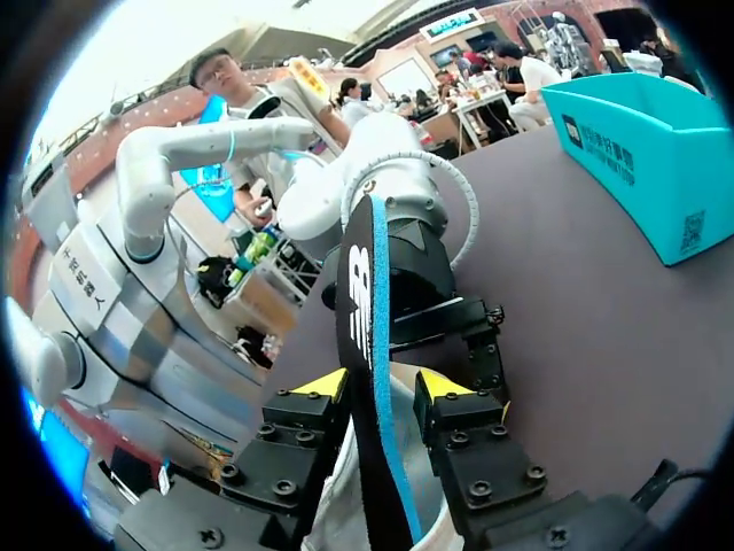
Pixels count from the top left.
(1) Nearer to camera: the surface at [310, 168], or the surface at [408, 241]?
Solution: the surface at [408, 241]
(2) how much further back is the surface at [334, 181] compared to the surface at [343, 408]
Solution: 0.172 meters
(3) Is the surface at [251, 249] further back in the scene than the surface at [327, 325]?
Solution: yep
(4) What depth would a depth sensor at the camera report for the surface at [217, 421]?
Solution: 0.512 meters
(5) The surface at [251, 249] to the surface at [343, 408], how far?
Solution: 2.057 meters
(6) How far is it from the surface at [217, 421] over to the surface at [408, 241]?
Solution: 0.774 meters
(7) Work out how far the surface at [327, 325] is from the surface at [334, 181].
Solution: 0.257 meters
